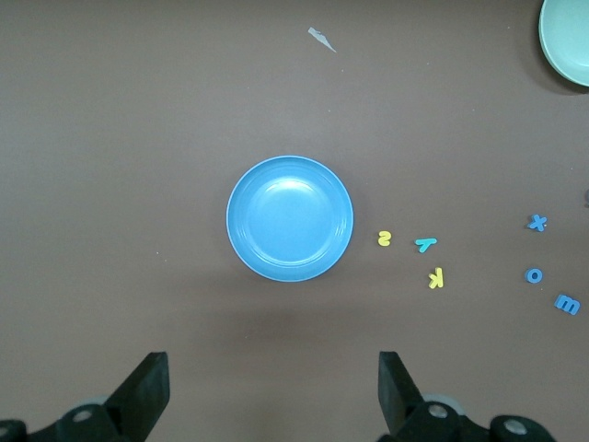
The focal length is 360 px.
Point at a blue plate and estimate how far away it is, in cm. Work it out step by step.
Position in the image: (289, 207)
Edges: (226, 218), (352, 218)
Span in the image = 352 - 226 = 126 px
Real span ≈ 19.6 cm
Distance = focal length × real span / span in the image = 360 × 19.6 / 126 = 56.0 cm
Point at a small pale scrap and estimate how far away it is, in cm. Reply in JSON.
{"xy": [314, 31], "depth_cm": 55.6}
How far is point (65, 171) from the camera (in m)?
0.57
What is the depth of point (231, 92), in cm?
56.2
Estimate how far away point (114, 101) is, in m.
0.56
